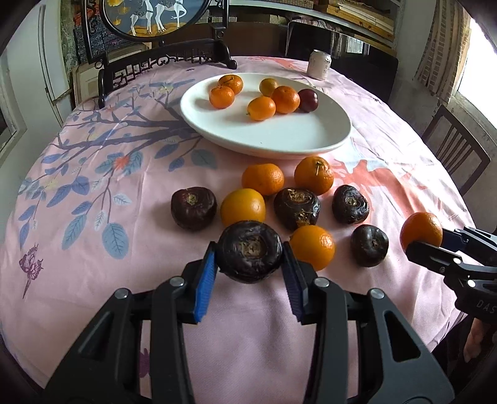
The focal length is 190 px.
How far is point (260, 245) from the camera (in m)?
0.11
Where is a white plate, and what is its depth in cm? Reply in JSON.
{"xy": [279, 136], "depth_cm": 23.8}
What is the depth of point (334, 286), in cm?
7.1
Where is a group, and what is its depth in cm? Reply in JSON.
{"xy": [193, 208], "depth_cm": 14.9}
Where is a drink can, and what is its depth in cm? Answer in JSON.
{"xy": [320, 64], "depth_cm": 42.0}
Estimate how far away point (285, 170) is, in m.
0.21
